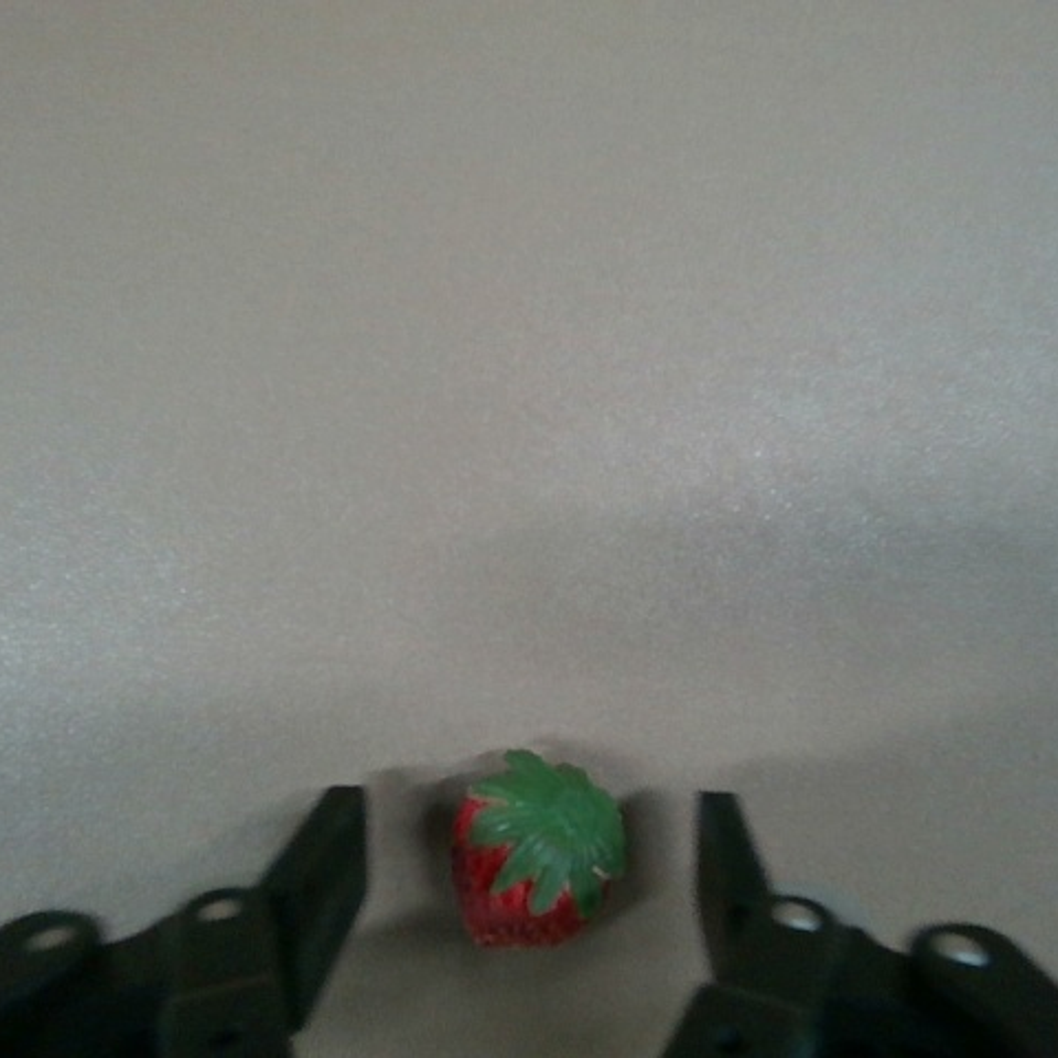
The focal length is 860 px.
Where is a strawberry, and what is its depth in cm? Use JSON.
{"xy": [536, 843], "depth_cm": 14.7}
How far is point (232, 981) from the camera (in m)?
0.092
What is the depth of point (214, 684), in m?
0.160
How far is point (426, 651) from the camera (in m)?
0.166
